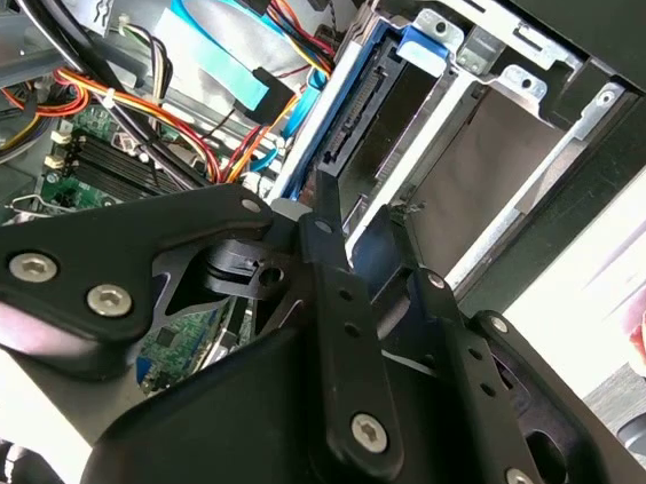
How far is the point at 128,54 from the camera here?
300mm

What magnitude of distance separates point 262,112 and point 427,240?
0.178 m

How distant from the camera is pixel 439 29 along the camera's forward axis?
0.490 feet

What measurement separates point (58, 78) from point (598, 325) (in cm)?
45.1

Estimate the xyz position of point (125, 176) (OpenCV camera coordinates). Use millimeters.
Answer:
(-144, -48, 327)

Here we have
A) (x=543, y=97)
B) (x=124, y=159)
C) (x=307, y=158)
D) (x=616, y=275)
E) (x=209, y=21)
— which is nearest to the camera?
(x=543, y=97)

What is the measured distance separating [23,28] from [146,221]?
0.704ft

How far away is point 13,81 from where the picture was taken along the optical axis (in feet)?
0.763

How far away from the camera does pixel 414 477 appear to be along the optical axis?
6.9cm

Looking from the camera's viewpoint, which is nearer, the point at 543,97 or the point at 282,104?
the point at 282,104

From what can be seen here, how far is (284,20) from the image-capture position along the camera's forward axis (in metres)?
0.184

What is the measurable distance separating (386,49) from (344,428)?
0.134 metres

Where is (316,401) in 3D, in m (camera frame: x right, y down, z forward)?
(-0.001, 0.024, 0.069)

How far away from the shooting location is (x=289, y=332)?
0.086 meters

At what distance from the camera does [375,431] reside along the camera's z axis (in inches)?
2.57

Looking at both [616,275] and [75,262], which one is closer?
[75,262]

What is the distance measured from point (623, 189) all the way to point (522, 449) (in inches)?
4.74

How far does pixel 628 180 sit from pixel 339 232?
10.7cm

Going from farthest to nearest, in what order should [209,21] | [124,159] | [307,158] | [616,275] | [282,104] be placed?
[616,275] → [124,159] → [209,21] → [307,158] → [282,104]

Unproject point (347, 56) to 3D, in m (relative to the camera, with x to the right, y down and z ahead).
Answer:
(0.009, -0.068, 0.165)

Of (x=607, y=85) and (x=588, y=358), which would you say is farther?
(x=588, y=358)

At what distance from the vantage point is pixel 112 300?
0.069 m

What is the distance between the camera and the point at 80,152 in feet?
1.043
